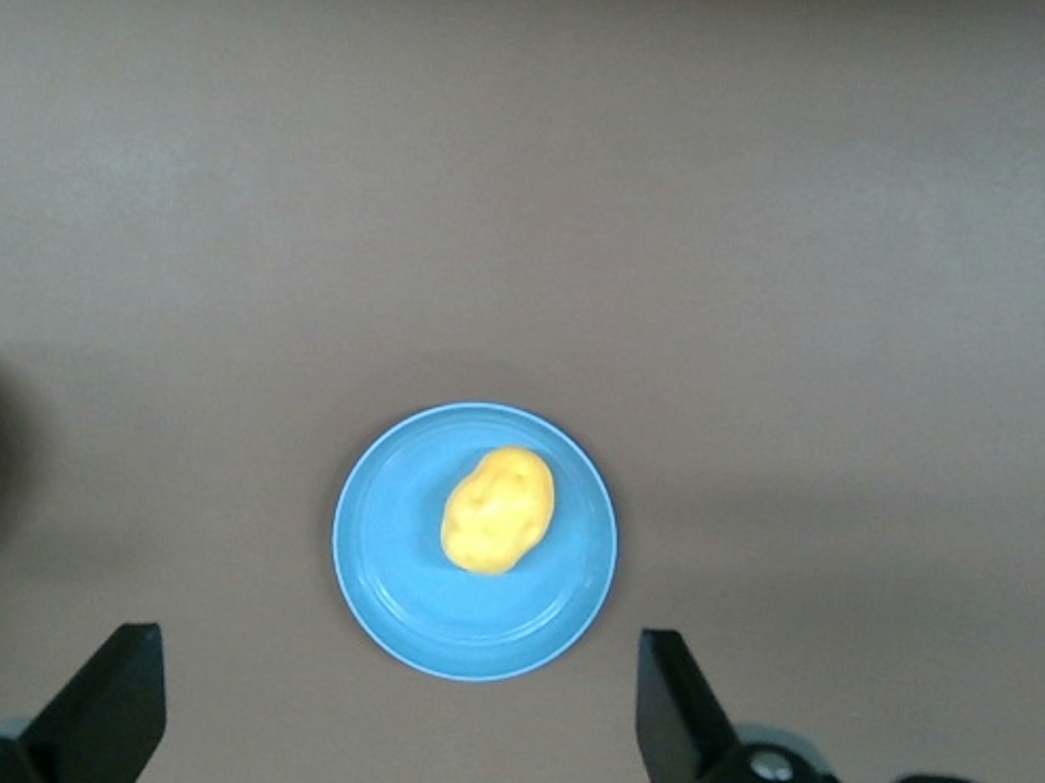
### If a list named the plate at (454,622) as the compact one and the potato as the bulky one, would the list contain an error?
yes

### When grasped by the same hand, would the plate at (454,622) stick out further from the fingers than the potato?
yes

